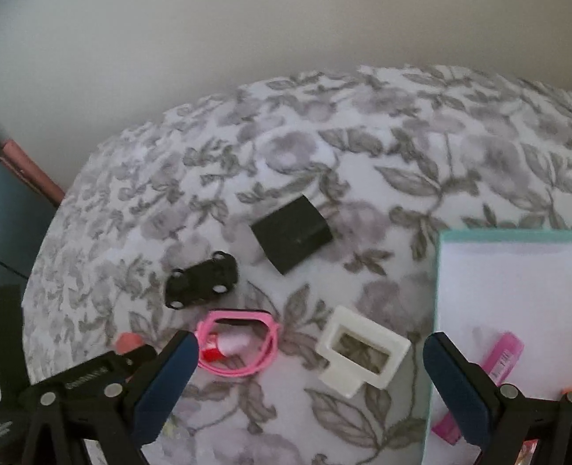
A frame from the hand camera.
Question: I'd like to know which is nearer the camera: the teal-rimmed white tray at (436, 295) or the matte black charger cube at (291, 236). Use a full sentence.
Answer: Depth-wise, of the teal-rimmed white tray at (436, 295) and the matte black charger cube at (291, 236), the nearer is the teal-rimmed white tray.

Question: I'd like to know which is nearer the camera: the spot at pixel (477, 329) or the spot at pixel (372, 163). Use a full sentence.
Answer: Depth-wise, of the spot at pixel (477, 329) and the spot at pixel (372, 163), the nearer is the spot at pixel (477, 329).

Question: I'd like to know which is nearer the camera: the overturned black toy car at (202, 280) or the spot at pixel (295, 126). Use a full sentence.
Answer: Depth-wise, of the overturned black toy car at (202, 280) and the spot at pixel (295, 126), the nearer is the overturned black toy car at (202, 280).

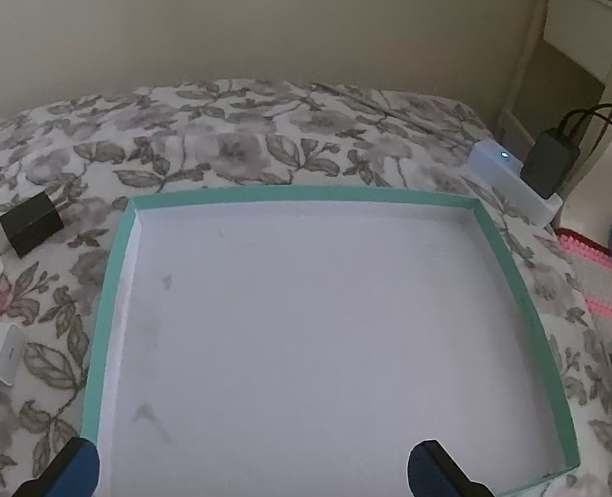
Question: I'd like to know which is nearer the camera: the spot at pixel (245, 210) or the spot at pixel (404, 487). Use a full sentence.
Answer: Depth-wise, of the spot at pixel (245, 210) and the spot at pixel (404, 487), the nearer is the spot at pixel (404, 487).

Question: I'd like to know which is nearer the camera: the spot at pixel (103, 164) or the shallow cardboard tray at (520, 293). Use a full sentence.
Answer: Depth-wise, of the spot at pixel (103, 164) and the shallow cardboard tray at (520, 293), the nearer is the shallow cardboard tray at (520, 293).

Question: I'd like to know which is nearer the camera: the spot at pixel (68, 65) or the spot at pixel (340, 200). Use a full sentence.
Answer: Depth-wise, of the spot at pixel (68, 65) and the spot at pixel (340, 200), the nearer is the spot at pixel (340, 200).

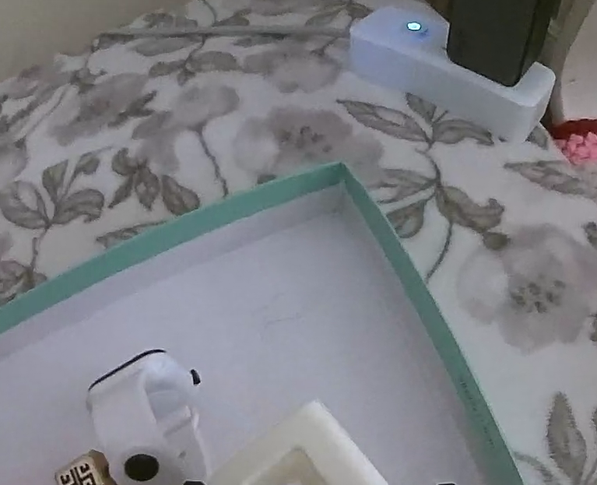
Question: I'd like to know which is nearer the camera: the spot at pixel (574, 19) or the spot at pixel (48, 219). Use a full sentence.
Answer: Depth-wise, of the spot at pixel (574, 19) and the spot at pixel (48, 219), the nearer is the spot at pixel (574, 19).

Question: I'd like to know which is nearer the camera: the spot at pixel (272, 264) or the spot at pixel (423, 339). Use a full sentence.
Answer: Depth-wise, of the spot at pixel (272, 264) and the spot at pixel (423, 339), the nearer is the spot at pixel (423, 339).

Question: I'd like to know which is nearer the camera: the spot at pixel (9, 362) or the spot at pixel (576, 349). Use a full sentence.
Answer: Depth-wise, of the spot at pixel (9, 362) and the spot at pixel (576, 349), the nearer is the spot at pixel (576, 349).

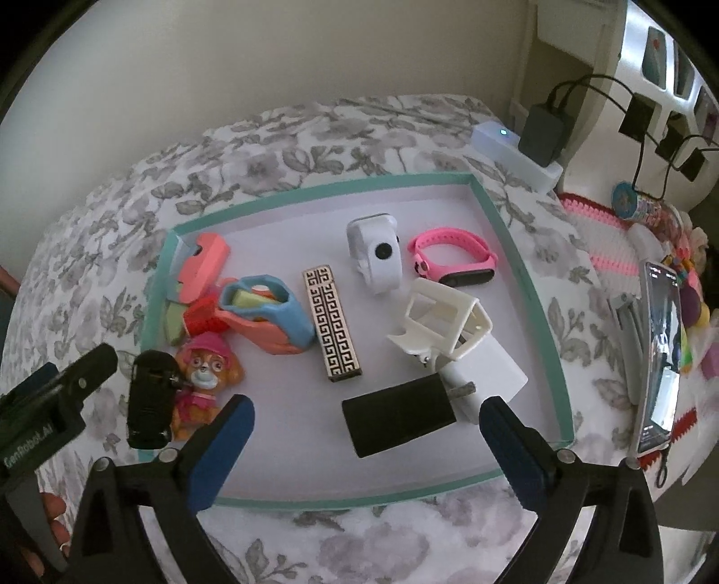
Question: I'd like to know which is nearer the camera: the black charger at (398, 422) or the spot at pixel (322, 276). Use a full sentence.
Answer: Depth-wise, of the black charger at (398, 422) and the spot at pixel (322, 276), the nearer is the black charger at (398, 422).

Question: I'd like to know which is nearer the camera: the spot at pixel (220, 177) or the tray at (513, 253). Use a full sentence.
Answer: Depth-wise, of the spot at pixel (220, 177) and the tray at (513, 253), the nearer is the tray at (513, 253).

Question: I'd like to know which is nearer the camera: the spot at pixel (419, 228) or the spot at pixel (419, 316). Use a full sentence.
Answer: Depth-wise, of the spot at pixel (419, 228) and the spot at pixel (419, 316), the nearer is the spot at pixel (419, 316).

